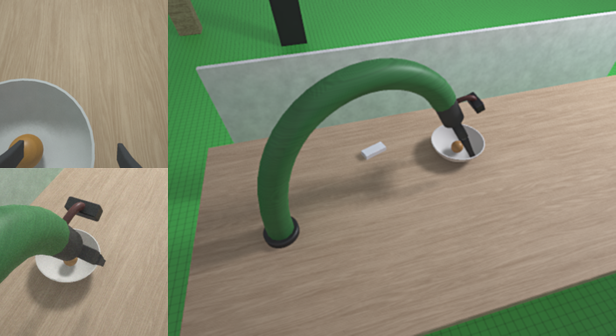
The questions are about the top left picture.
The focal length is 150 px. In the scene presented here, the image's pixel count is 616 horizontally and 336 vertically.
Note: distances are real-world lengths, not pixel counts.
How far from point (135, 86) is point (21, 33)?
0.755ft

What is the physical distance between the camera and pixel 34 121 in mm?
212

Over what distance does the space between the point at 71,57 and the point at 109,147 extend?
0.530ft

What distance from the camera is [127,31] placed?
0.305m

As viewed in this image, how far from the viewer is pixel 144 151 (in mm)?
210

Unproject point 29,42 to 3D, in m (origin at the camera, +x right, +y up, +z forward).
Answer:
(-0.100, 0.077, 0.275)

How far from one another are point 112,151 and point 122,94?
9.0 centimetres

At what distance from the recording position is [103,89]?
0.246 meters

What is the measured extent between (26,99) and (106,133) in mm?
124

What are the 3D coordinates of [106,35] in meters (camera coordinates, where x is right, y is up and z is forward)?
(0.046, 0.097, 0.296)

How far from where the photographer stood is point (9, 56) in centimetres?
25.9

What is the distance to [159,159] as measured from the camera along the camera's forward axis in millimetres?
207

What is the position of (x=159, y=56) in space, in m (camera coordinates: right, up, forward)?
(0.146, 0.052, 0.284)

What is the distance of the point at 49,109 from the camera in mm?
211

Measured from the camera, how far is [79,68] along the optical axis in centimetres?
26.0

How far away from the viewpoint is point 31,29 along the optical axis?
288 millimetres

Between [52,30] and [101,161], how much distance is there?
24.5cm
